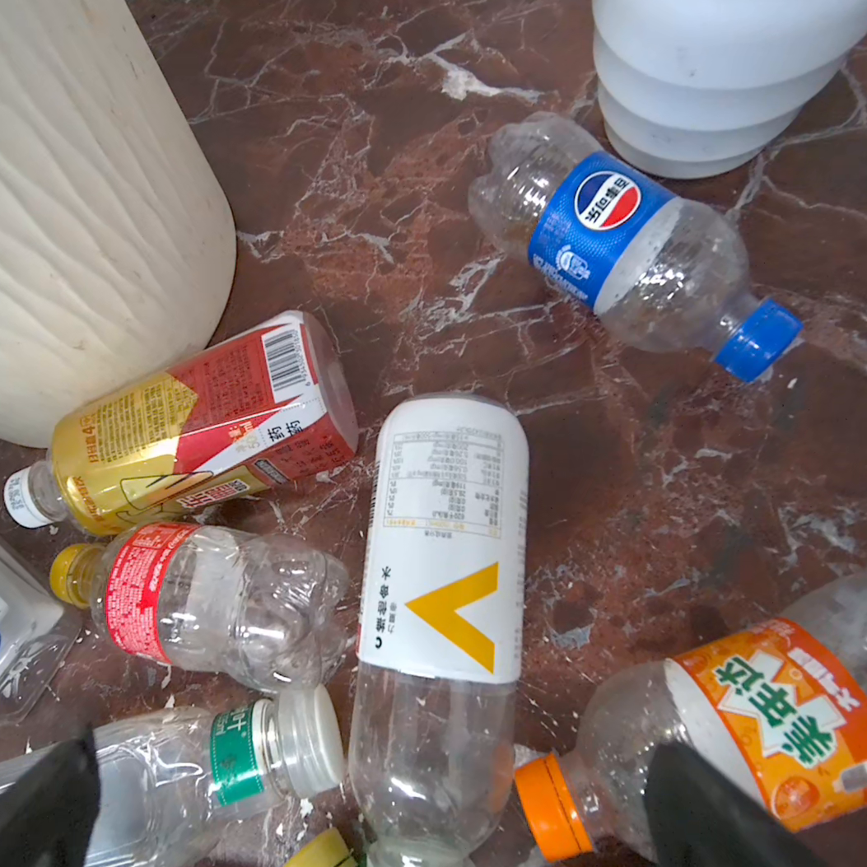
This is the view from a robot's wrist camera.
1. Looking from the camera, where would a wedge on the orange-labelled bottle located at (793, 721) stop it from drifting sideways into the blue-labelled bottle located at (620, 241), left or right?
left
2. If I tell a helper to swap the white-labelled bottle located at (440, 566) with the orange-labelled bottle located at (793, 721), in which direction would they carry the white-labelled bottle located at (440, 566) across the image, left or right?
right
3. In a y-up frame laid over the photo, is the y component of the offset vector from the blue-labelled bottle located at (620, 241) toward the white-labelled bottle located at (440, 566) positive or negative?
negative
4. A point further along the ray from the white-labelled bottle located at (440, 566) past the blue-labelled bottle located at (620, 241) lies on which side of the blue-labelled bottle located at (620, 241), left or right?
right
